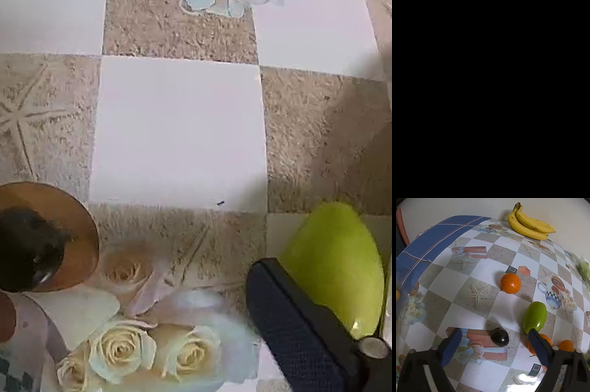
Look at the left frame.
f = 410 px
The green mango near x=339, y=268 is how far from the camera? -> 11.7 centimeters or so.
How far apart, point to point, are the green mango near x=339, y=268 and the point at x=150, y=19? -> My estimate is 12.4 centimeters.
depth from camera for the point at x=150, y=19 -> Its depth is about 16.4 centimeters.
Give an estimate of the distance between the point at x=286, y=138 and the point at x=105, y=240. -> Close to 8.1 centimeters.
